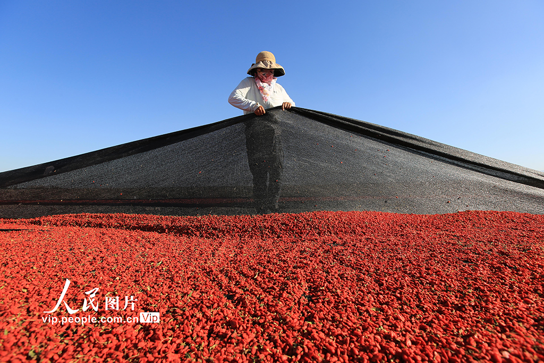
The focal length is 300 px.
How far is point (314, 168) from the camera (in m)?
2.418
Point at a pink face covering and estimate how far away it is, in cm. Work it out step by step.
Pixel: (265, 84)
Endpoints: (264, 74), (267, 101)
Size in pixels = √((267 - 264)² + (101 - 74)²) = 27 px
Physical size ≈ 30.3 cm
Depth = focal length × physical size / size in pixels = 300 × 30.3 / 27 = 336.7 cm
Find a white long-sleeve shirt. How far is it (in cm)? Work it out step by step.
Pixel: (254, 98)
Endpoints: (229, 95), (290, 97)
Size in pixels = √((290 - 229)² + (97 - 95)²) = 61 px
Physical size ≈ 65.9 cm
Depth = focal length × physical size / size in pixels = 300 × 65.9 / 61 = 324.1 cm
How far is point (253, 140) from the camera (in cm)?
252.3
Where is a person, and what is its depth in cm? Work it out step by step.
Pixel: (263, 128)
Endpoints: (261, 51), (266, 212)
Size in pixels = √((266 - 261)² + (212 - 51)²) = 161 px
Physical size ≈ 141.1 cm
Depth = focal length × physical size / size in pixels = 300 × 141.1 / 161 = 262.9 cm
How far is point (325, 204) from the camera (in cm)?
227.8
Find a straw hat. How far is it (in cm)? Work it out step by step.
Pixel: (267, 64)
Endpoints: (255, 61), (285, 69)
Size in pixels = √((285 - 255)² + (69 - 61)²) = 31 px
Physical size ≈ 32.5 cm
Depth = focal length × physical size / size in pixels = 300 × 32.5 / 31 = 314.5 cm
